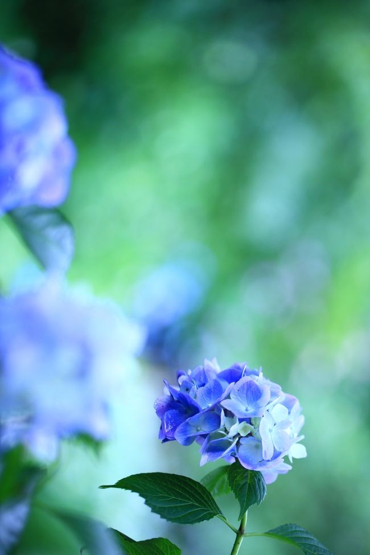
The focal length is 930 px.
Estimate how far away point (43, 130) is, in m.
0.965
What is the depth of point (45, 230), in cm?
95.7
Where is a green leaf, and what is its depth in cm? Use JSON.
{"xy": [172, 497], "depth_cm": 67.2}
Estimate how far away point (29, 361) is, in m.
0.850
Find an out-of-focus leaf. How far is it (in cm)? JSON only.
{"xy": [45, 235], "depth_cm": 95.7}
